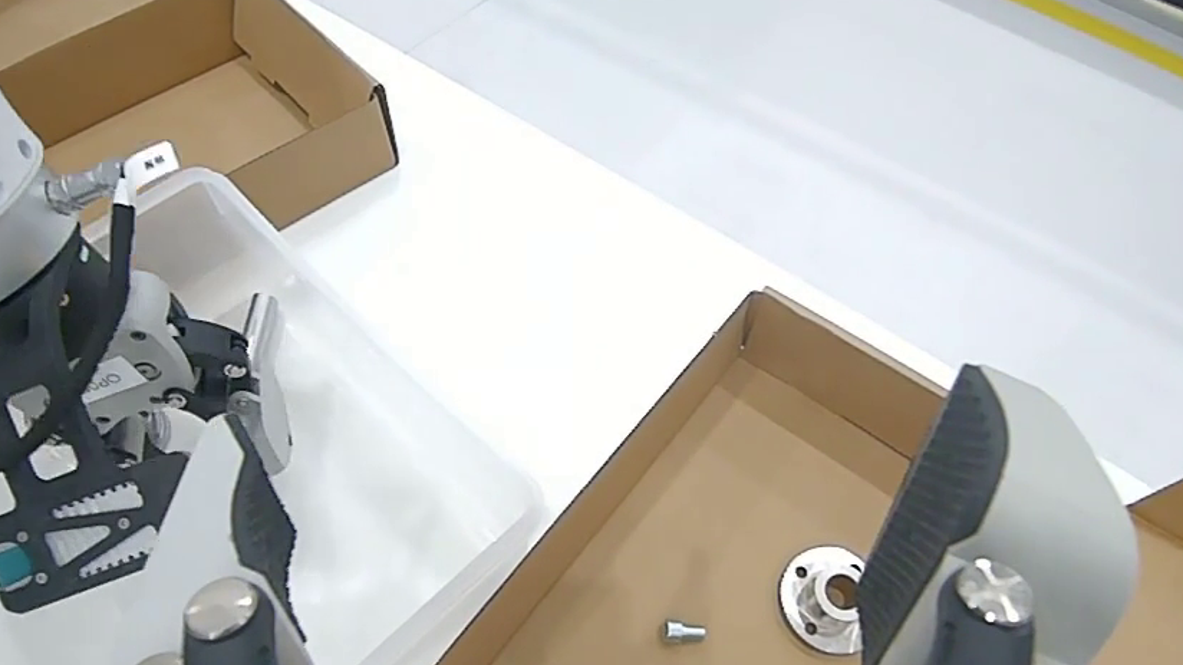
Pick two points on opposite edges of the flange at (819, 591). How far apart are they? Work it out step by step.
True size ≈ 5.1 cm
Opposite edges: (817, 652), (821, 545)
Size in pixels = √((821 − 817)² + (652 − 545)²) = 107 px
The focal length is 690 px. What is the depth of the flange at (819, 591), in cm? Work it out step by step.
Depth = focal length × true size / size in pixels = 690 × 5.1 / 107 = 32.9 cm
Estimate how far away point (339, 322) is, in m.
0.42
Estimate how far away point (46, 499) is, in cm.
22.7
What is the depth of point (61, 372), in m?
0.23
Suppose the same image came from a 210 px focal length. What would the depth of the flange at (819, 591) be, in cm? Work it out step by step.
Depth = focal length × true size / size in pixels = 210 × 5.1 / 107 = 10.0 cm
